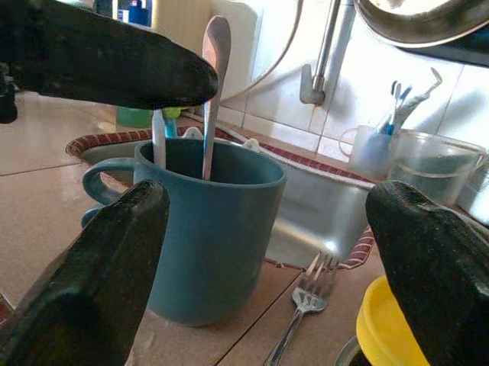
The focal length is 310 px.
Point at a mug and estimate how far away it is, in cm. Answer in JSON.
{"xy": [221, 219], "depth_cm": 14.8}
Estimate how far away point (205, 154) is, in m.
0.20
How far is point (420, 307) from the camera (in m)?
0.07
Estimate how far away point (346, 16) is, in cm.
55.5
